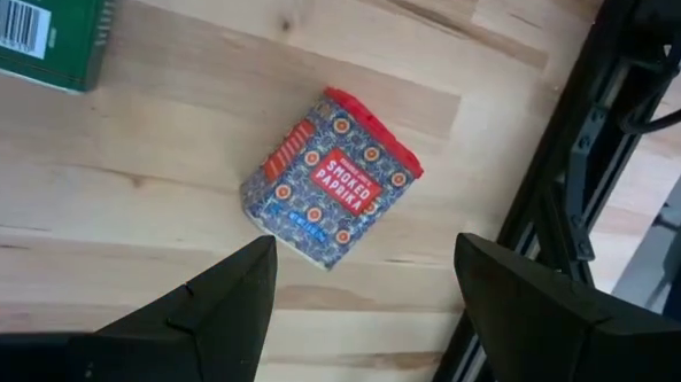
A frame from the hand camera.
Depth reading at the smoked paprika tin at (331, 191)?
[A] 20 cm
[B] 39 cm
A
At what distance from the camera does the green tin at (37, 28) appear?
[A] 22 cm
[B] 34 cm
[C] 15 cm
[D] 10 cm
C
Determine whether the spot at pixel (168, 272) or the spot at pixel (268, 249) is closer to the camera.
[A] the spot at pixel (168, 272)
[B] the spot at pixel (268, 249)
B
How far back from the lens is the spot at pixel (409, 263)?
[A] 29 cm
[B] 48 cm
[C] 11 cm
[D] 18 cm
A
Which of the spot at pixel (89, 107) and the spot at pixel (535, 156) is at the front, depth-wise?
[A] the spot at pixel (535, 156)
[B] the spot at pixel (89, 107)
B
Compared with the spot at pixel (171, 155), is the spot at pixel (203, 364) closer to the camera?
[A] No
[B] Yes
B
